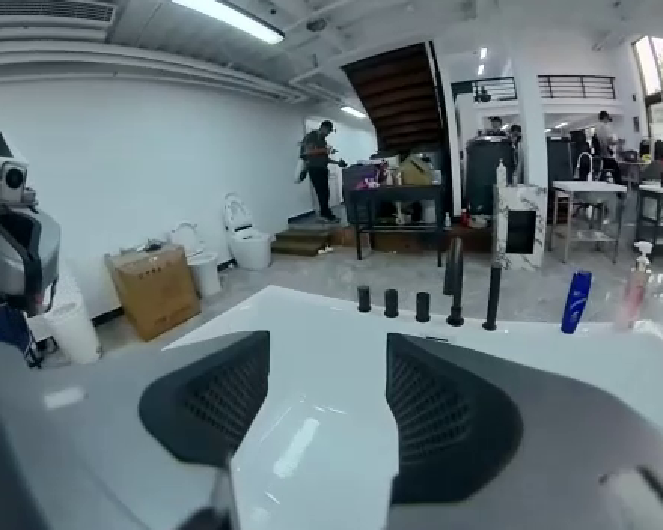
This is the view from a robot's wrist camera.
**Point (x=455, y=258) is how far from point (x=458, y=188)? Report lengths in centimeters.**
Approx. 265.2cm

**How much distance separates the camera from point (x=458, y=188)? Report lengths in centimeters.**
Approx. 255.6cm

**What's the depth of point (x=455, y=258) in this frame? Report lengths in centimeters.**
Approx. 46.1cm

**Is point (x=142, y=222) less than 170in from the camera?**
Yep

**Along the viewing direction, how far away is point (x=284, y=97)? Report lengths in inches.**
Approx. 131.2in

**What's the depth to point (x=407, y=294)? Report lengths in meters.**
Approx. 1.965m

